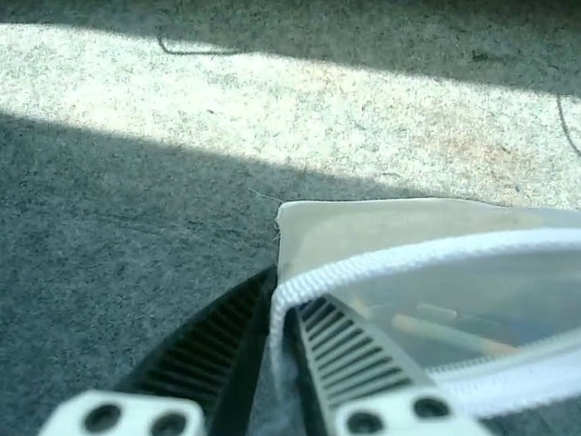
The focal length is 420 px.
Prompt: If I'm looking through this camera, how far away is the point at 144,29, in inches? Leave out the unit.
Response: 13.2

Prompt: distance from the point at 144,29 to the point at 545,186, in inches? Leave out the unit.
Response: 13.1

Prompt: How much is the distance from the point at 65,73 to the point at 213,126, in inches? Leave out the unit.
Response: 5.0

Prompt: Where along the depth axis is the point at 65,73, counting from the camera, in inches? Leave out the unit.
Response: 13.0

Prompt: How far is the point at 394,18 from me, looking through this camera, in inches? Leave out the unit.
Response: 13.2

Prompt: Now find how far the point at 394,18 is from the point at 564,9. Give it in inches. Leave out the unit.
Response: 5.5

